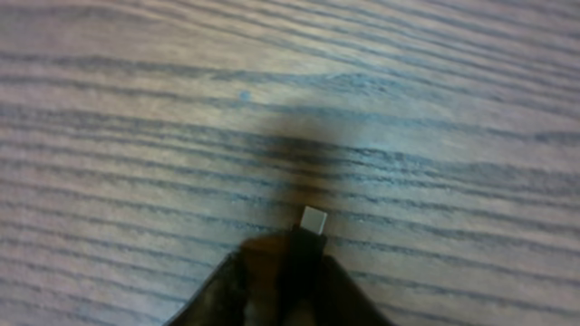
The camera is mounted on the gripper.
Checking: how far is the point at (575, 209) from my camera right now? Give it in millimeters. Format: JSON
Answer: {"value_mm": 96}
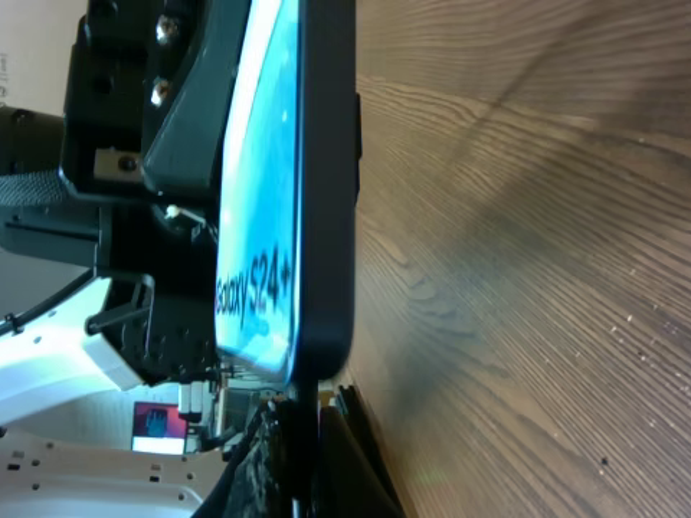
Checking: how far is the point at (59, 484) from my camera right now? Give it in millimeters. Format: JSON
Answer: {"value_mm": 348}
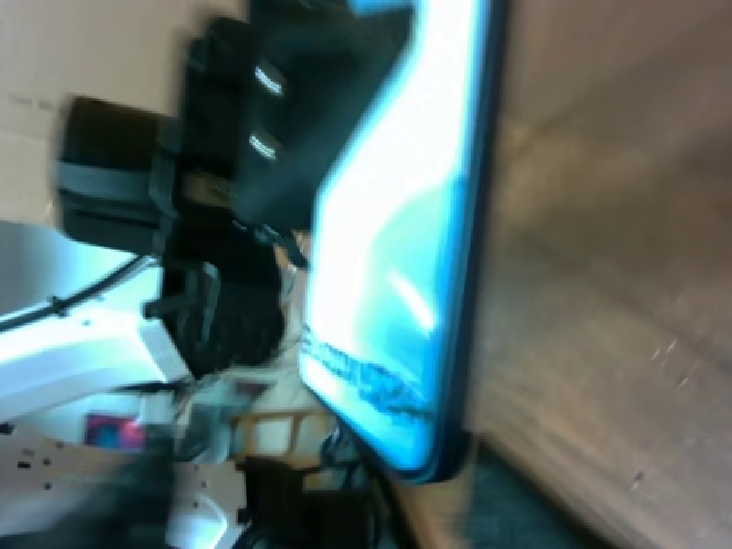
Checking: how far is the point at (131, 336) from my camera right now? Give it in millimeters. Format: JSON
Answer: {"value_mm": 266}
